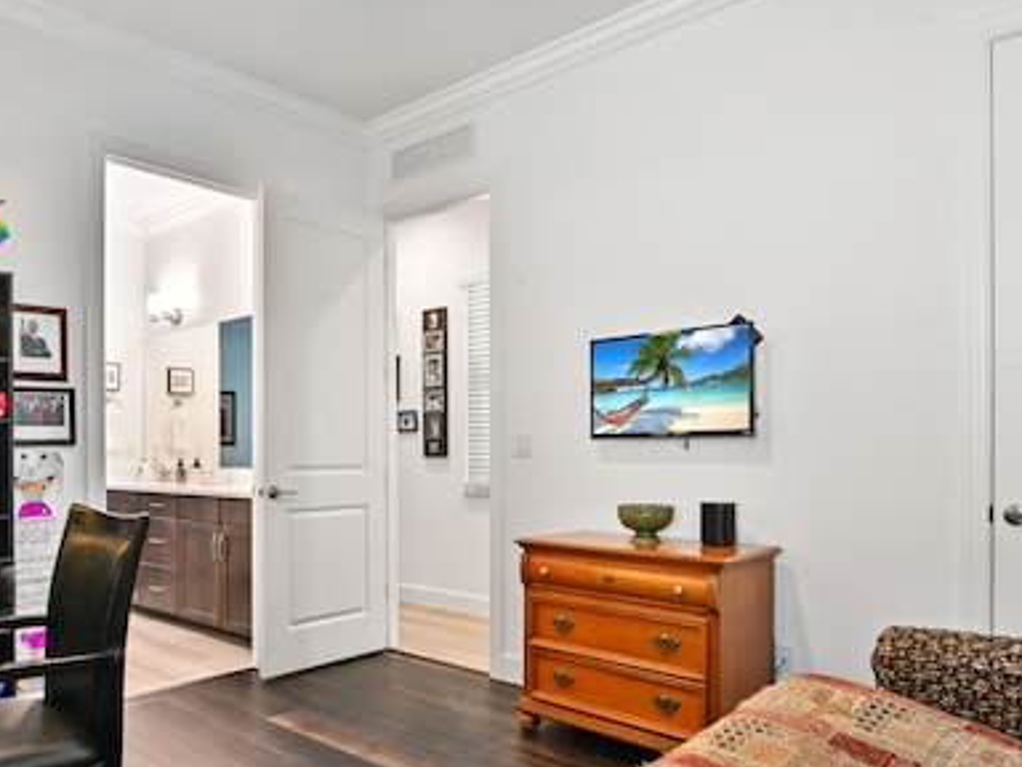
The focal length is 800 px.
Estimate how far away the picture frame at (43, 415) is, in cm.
341.0
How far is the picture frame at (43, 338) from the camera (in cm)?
341.0
